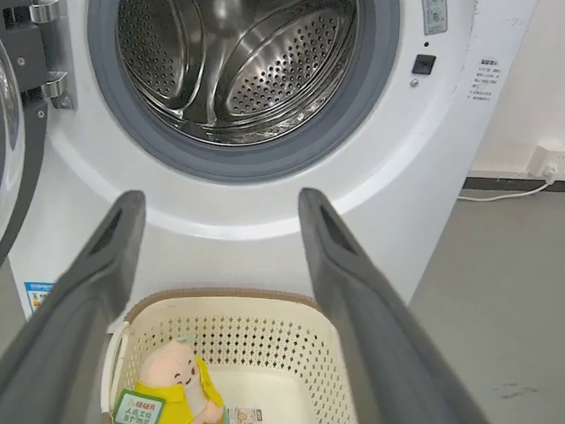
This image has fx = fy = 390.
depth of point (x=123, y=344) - 472 millimeters
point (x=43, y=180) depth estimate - 436 millimeters
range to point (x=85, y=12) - 361 millimeters
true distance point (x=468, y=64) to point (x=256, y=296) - 397 millimeters
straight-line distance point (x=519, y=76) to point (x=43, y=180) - 1137 millimeters
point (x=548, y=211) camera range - 1204 millimeters
